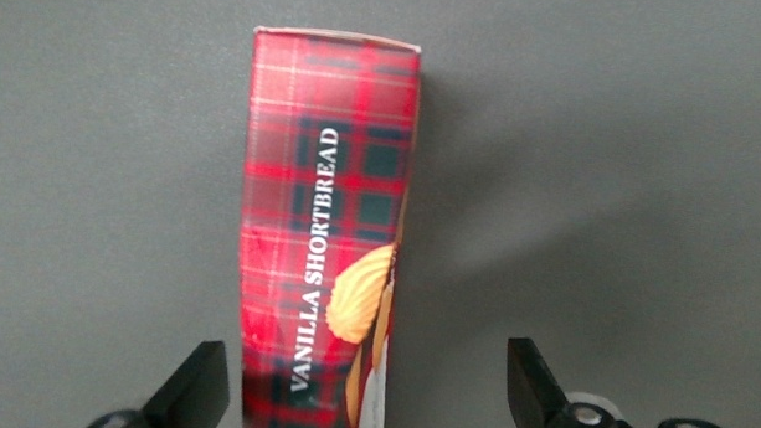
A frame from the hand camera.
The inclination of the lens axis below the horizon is 78°.
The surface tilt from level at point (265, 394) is 7°.
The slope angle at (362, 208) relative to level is 14°.
